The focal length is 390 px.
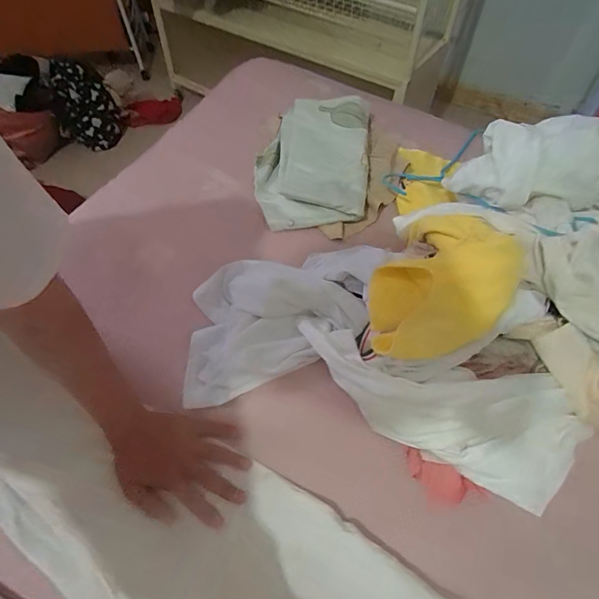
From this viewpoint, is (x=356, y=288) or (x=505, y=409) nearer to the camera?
(x=505, y=409)

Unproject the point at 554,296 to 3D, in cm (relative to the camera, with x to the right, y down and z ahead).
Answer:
(29.8, -0.4, 45.2)

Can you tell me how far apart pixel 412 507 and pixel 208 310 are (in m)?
0.366

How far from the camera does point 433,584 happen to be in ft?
1.331

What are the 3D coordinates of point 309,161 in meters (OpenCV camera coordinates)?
(0.017, -0.245, 0.689)

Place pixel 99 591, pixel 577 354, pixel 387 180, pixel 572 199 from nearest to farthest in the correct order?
pixel 99 591 < pixel 577 354 < pixel 572 199 < pixel 387 180

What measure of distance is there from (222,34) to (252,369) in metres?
1.588

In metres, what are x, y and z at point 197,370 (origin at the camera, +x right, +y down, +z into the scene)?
(-0.138, 0.096, 0.523)

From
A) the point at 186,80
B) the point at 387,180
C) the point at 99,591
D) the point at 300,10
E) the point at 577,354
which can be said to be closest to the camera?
the point at 99,591

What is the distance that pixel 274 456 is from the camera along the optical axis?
480 millimetres

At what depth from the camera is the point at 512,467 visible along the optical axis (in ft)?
1.464

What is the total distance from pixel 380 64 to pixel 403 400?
122.3 centimetres

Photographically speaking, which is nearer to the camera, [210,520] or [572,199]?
[210,520]

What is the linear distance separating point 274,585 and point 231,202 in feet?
1.826

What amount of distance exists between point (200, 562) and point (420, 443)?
27.8 cm

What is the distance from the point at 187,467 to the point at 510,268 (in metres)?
0.434

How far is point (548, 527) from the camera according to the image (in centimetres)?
45.1

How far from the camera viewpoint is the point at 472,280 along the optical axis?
41.7 centimetres

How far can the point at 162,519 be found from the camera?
44.9 centimetres

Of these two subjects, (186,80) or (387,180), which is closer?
(387,180)

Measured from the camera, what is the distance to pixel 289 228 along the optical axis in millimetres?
645

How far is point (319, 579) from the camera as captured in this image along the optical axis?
0.404 m

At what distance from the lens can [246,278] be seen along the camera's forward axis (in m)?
0.549
